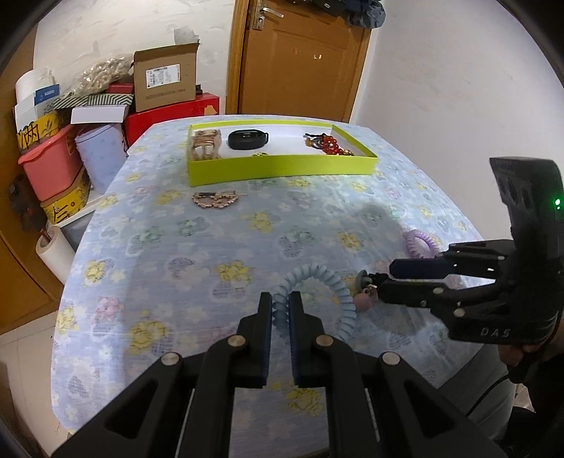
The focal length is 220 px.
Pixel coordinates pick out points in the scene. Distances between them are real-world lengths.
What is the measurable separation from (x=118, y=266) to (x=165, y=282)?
52mm

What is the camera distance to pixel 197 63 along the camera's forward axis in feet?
2.173

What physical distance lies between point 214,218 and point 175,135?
269 mm

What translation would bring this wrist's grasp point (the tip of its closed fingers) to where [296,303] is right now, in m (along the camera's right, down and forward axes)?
(0.009, -0.004, -0.025)

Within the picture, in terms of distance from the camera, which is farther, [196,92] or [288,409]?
[196,92]

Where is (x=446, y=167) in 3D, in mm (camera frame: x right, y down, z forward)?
(980, -437, 933)

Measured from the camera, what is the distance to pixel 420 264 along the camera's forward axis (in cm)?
15.6

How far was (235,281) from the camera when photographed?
16.3 cm

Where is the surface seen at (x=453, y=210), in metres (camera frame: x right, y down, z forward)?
(0.321, -0.057, 0.302)

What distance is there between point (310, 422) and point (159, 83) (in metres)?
0.936

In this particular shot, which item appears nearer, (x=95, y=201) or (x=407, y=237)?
(x=407, y=237)

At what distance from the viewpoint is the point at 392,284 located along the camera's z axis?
0.141 meters

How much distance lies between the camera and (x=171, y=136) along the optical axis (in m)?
0.347

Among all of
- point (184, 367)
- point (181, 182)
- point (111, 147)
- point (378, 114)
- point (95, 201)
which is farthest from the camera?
point (378, 114)

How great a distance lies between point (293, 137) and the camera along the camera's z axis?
14.87 inches

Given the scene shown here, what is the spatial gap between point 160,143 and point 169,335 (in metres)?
0.341

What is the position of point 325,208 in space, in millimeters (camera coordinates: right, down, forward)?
(52, -37, 238)

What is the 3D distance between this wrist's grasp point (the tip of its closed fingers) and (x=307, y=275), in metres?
0.023

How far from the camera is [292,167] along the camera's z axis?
0.267 meters

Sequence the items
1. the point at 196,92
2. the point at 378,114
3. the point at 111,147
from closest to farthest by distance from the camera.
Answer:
the point at 111,147 → the point at 196,92 → the point at 378,114

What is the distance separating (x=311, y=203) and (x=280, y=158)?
0.223 ft

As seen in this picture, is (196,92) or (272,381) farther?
(196,92)

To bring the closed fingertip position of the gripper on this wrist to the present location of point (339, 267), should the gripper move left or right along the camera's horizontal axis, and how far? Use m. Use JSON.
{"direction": "right", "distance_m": 0.054}

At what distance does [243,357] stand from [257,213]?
0.163 metres

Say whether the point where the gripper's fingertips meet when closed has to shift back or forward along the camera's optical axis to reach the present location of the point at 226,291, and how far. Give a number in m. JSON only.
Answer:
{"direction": "forward", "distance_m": 0.026}

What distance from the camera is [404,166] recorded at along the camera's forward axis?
0.386 meters

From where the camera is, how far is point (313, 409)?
0.103 m
